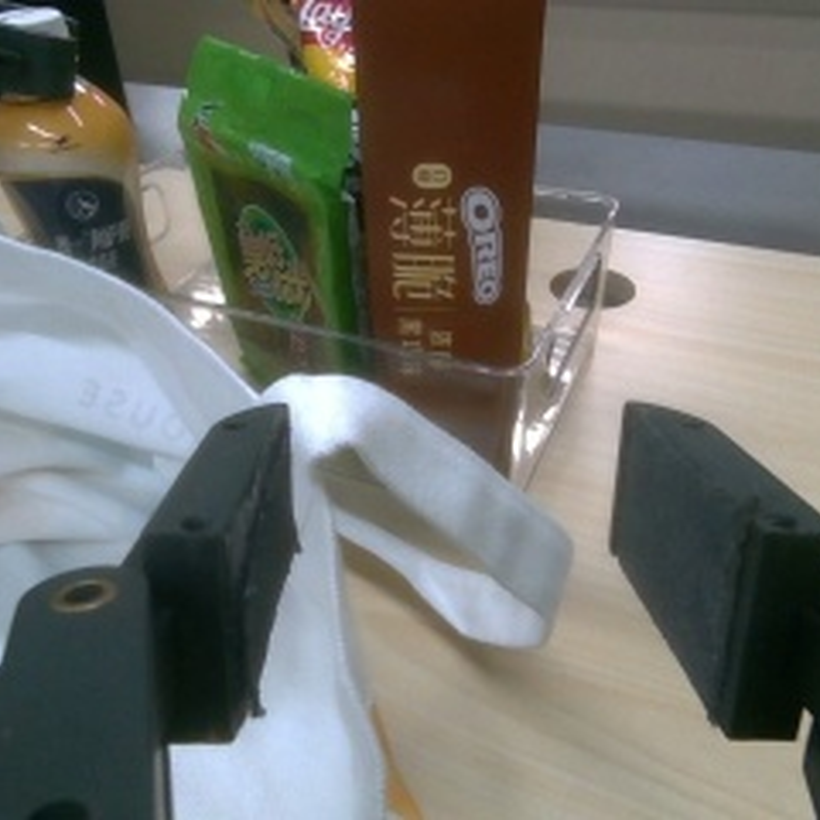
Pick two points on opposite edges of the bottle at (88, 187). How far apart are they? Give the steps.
True size ~ 5.4 cm
Edge pixels: (8, 200), (139, 179)
Apparent size = sqrt((139 - 8)**2 + (200 - 179)**2) = 133 px
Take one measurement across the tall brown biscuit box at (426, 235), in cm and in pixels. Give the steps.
True size ~ 5.2 cm
Edge pixels: (367, 235), (527, 235)
Apparent size = 527 - 367 = 160 px
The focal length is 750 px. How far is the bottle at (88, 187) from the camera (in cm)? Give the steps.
Distance = focal length * true size / apparent size = 750 * 5.4 / 133 = 30.5 cm
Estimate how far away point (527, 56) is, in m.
0.205
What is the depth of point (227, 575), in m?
0.069
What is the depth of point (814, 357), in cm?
37.5
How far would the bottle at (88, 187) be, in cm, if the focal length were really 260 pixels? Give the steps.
Distance = focal length * true size / apparent size = 260 * 5.4 / 133 = 10.6 cm
